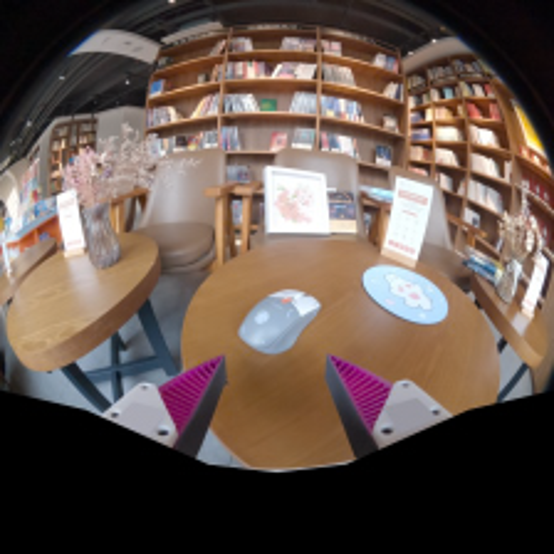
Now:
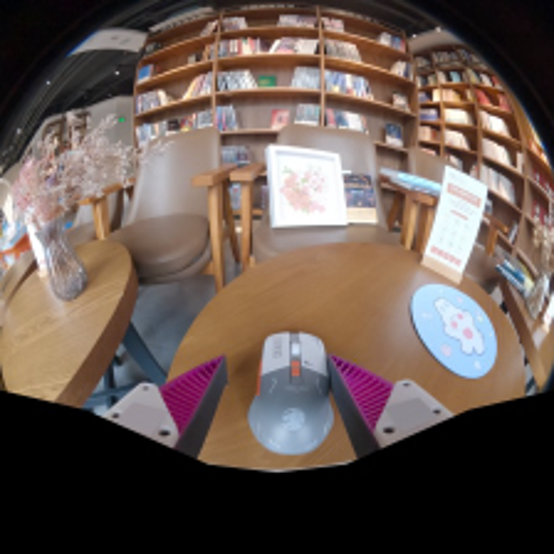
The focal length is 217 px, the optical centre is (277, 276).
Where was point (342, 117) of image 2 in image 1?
[335, 140]
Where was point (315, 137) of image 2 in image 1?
[306, 159]
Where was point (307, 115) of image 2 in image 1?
[303, 138]
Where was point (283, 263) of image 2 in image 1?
[271, 249]
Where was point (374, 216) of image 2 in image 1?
[354, 227]
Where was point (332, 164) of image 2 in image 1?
[319, 183]
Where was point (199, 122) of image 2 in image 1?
[205, 141]
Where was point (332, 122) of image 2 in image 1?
[326, 145]
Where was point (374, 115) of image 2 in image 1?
[366, 137]
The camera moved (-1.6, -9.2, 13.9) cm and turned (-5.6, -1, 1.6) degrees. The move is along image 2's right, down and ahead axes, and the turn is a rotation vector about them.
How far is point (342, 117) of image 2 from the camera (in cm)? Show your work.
In image 1: (335, 140)
Lens distortion: too large to triangulate
Depth by eye ≈ 130.2 cm
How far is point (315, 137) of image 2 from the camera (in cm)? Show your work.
In image 1: (306, 159)
Lens distortion: too large to triangulate
Depth by eye ≈ 79.1 cm
